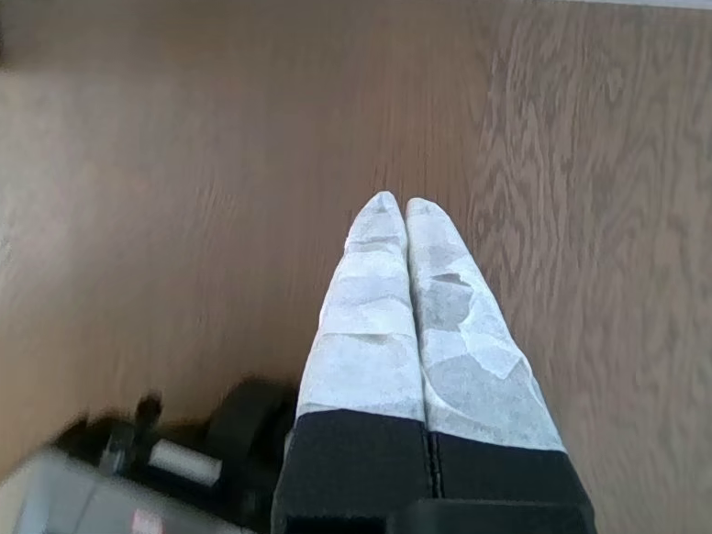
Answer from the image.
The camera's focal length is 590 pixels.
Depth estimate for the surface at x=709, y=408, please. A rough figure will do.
Approx. 0.56m
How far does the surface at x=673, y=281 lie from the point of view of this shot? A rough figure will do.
Approx. 0.54m
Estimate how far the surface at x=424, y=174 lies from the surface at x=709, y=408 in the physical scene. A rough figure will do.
Approx. 0.35m
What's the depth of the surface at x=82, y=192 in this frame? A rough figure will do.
Approx. 0.78m
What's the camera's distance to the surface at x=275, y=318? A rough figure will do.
Approx. 0.72m
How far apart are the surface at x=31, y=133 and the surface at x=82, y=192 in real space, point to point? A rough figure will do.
Approx. 0.11m
